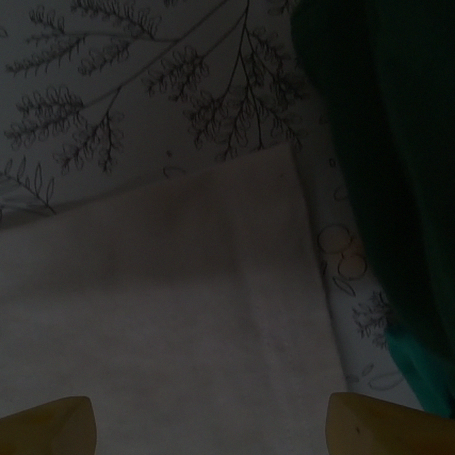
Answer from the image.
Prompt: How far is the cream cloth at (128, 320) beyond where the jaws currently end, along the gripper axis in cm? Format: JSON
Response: {"answer_cm": 3.7}

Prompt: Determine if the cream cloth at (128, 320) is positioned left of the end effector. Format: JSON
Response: {"answer": true}

